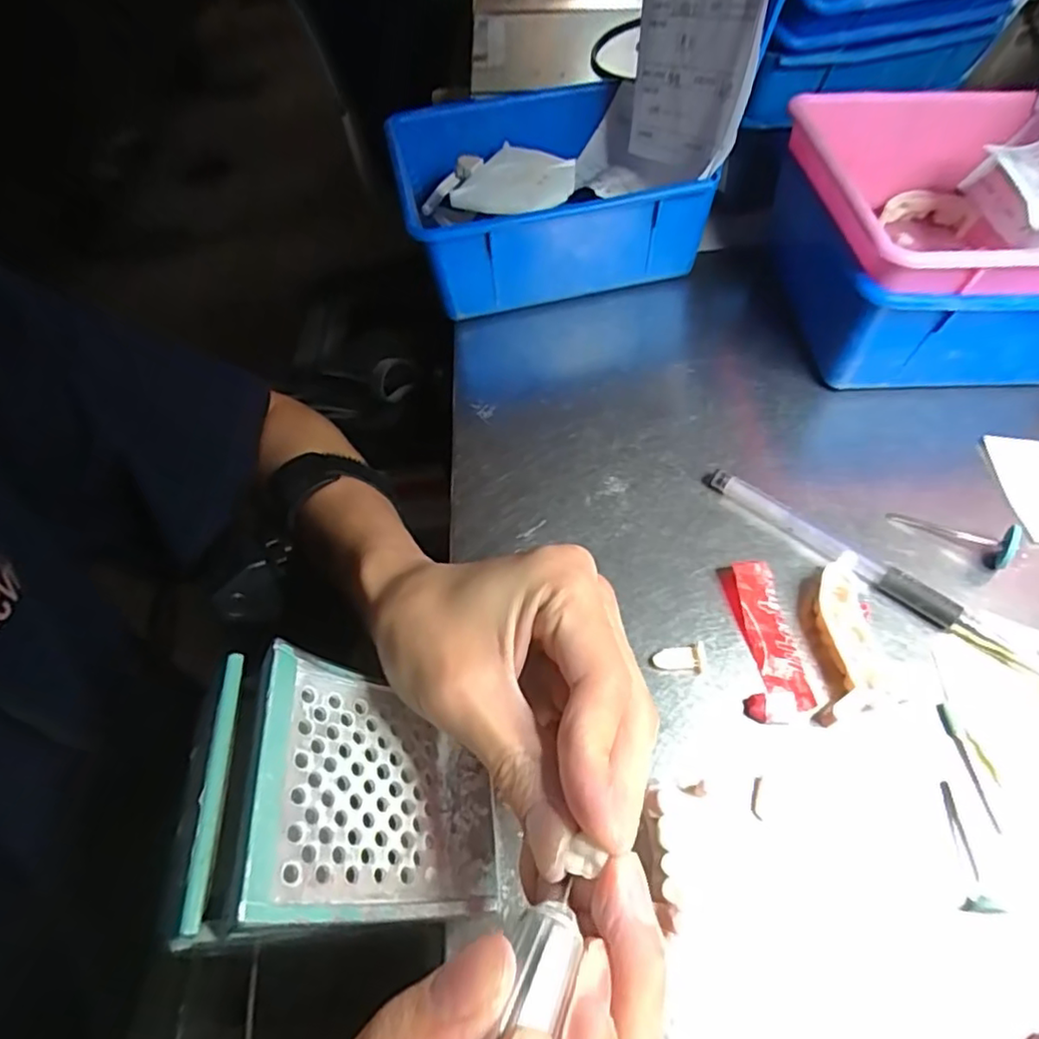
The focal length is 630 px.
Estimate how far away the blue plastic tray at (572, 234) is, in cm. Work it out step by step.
Edges: (408, 234), (719, 172)
True size ≈ 19.9 cm
Apparent size = √((719 - 408)² + (234 - 172)²) = 317 px
Depth = focal length · true size / apparent size = 630 · 19.9 / 317 = 39.5 cm
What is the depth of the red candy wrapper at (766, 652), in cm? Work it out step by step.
Edges: (754, 561), (786, 722)
True size ≈ 6.5 cm
Apparent size = √((786 - 754)² + (722 - 561)²) = 164 px
Depth = focal length · true size / apparent size = 630 · 6.5 / 164 = 25.0 cm
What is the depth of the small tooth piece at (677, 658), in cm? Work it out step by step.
Edges: (649, 659), (704, 659)
True size ≈ 2.2 cm
Apparent size = 704 - 649 = 55 px
Depth = focal length · true size / apparent size = 630 · 2.2 / 55 = 25.2 cm
